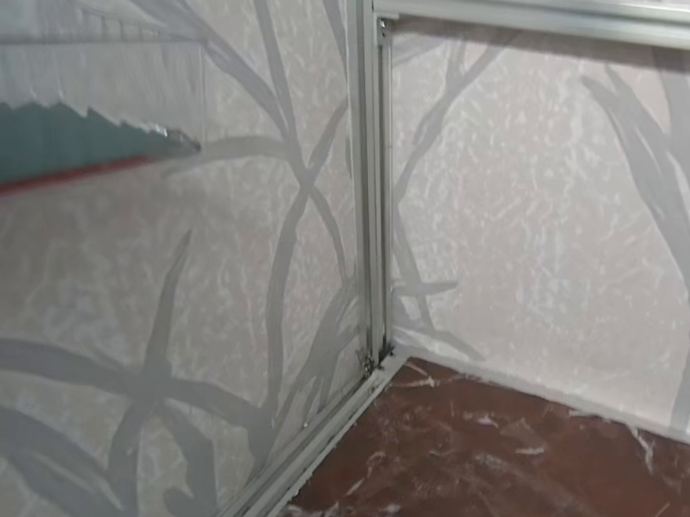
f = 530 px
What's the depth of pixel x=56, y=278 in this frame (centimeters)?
39.5 cm, roughly.

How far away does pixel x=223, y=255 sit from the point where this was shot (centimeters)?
It's about 50.3 cm away.

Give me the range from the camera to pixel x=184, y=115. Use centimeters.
Maybe 44.3 cm.

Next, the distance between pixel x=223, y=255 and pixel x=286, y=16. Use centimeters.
About 20.2 cm, straight-line.

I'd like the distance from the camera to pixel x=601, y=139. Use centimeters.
About 48.1 cm.

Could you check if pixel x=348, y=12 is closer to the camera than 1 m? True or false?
true

